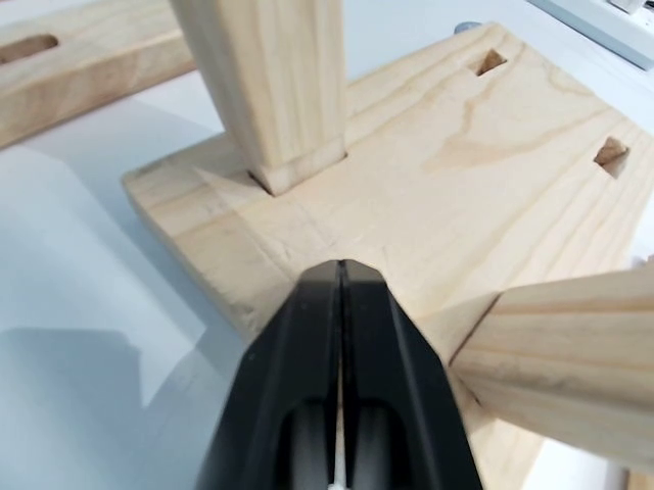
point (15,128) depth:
133 millimeters
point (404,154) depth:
136 millimeters
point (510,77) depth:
172 millimeters
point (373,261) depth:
112 millimeters
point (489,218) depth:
133 millimeters
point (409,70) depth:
156 millimeters
